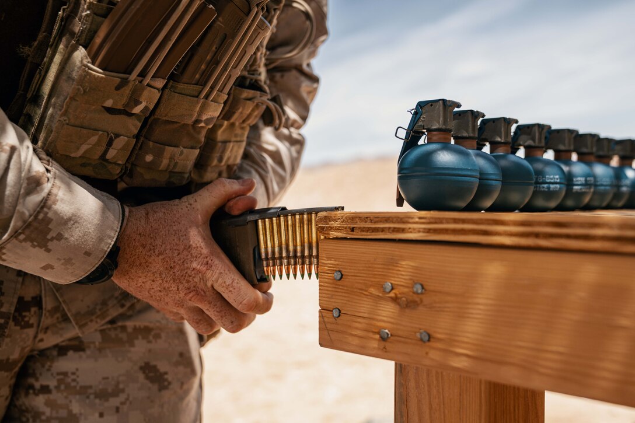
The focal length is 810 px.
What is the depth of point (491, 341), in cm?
57.7
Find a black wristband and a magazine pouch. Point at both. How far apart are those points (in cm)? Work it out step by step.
Black wristband: at (107, 262), depth ≈ 76.0 cm
Magazine pouch: at (93, 116), depth ≈ 76.5 cm
Difference across the image ≈ 13.7 cm
Depth difference = 76.5 - 76.0 = 0.5 cm
Straight-line distance = √(difference across the image² + depth difference²) = √(13.7² + 0.5²) = 13.7 cm
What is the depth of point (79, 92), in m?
0.749
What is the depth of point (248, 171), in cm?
99.5
